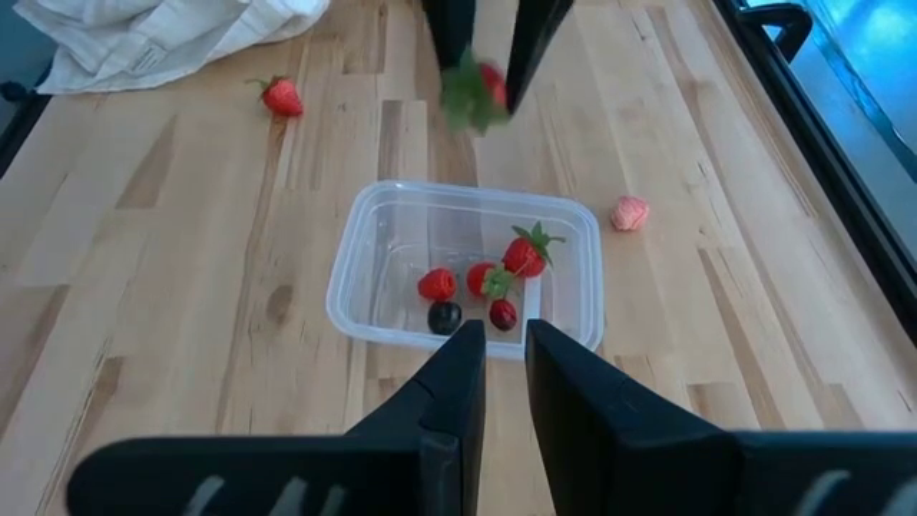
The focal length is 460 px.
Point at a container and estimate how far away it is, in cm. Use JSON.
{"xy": [424, 227], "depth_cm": 37.8}
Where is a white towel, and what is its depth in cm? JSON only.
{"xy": [135, 43], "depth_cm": 43.1}
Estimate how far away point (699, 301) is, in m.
0.356
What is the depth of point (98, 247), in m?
0.355
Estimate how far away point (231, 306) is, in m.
0.335
